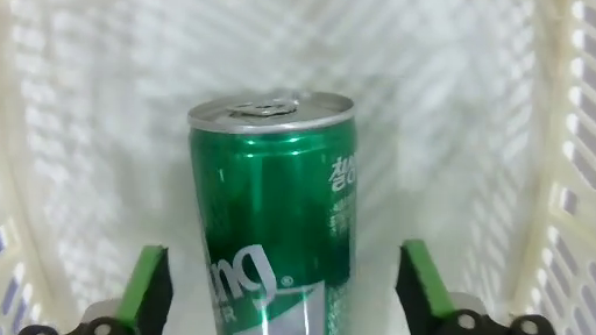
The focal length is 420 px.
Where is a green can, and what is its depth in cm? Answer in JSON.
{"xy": [274, 240], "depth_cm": 10.4}
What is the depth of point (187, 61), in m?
0.149
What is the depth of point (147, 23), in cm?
14.4
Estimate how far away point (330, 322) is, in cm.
11.5
